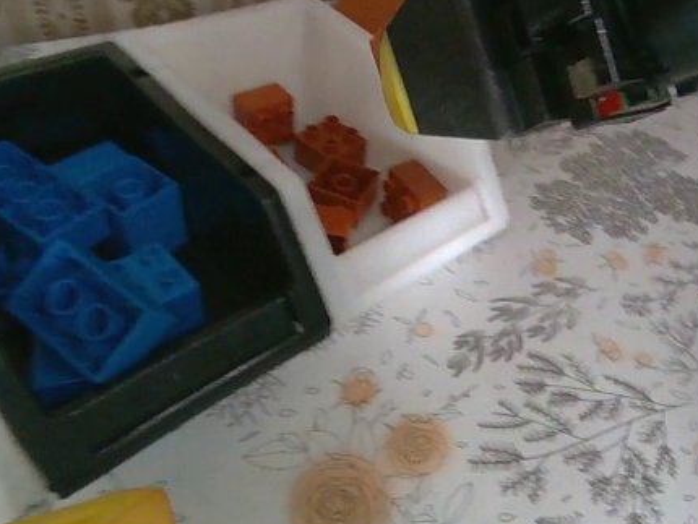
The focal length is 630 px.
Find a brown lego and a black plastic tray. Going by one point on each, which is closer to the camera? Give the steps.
Brown lego: pixel (263, 111), depth ≈ 37.1 cm
Black plastic tray: pixel (54, 104), depth ≈ 30.0 cm
Comparison: 30.0 < 37.1
Answer: black plastic tray
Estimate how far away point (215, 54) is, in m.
0.35
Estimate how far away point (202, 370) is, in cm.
24.4
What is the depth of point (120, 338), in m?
0.23
